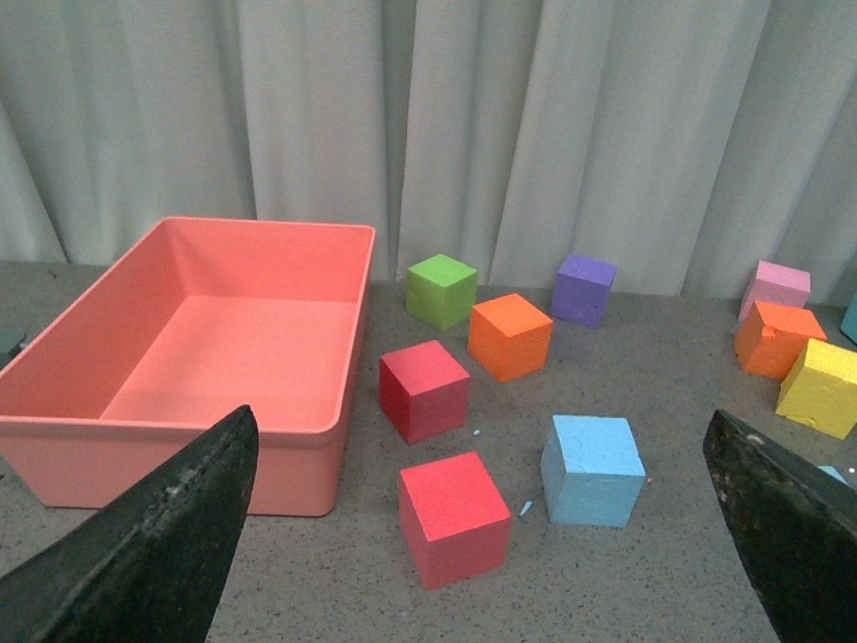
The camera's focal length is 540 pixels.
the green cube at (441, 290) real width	8.2 cm
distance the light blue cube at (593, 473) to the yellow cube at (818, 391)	29.4 cm
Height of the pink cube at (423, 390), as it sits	6.3 cm
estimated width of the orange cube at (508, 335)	9.7 cm
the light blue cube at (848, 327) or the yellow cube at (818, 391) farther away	The light blue cube
